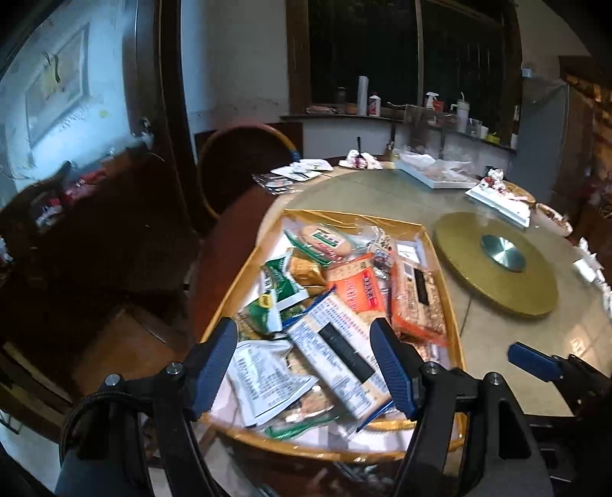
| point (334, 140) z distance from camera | 58.0 inches |
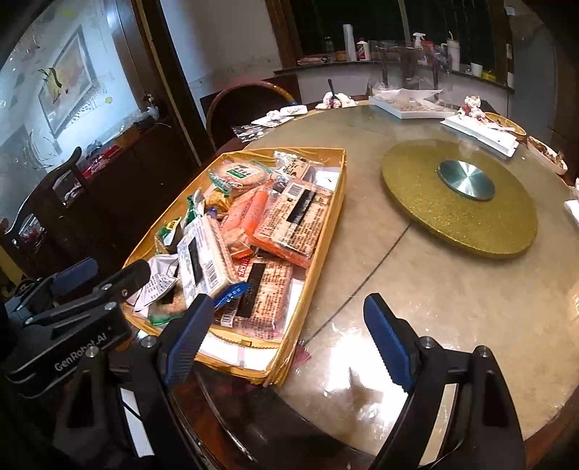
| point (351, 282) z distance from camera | 9.6 inches |
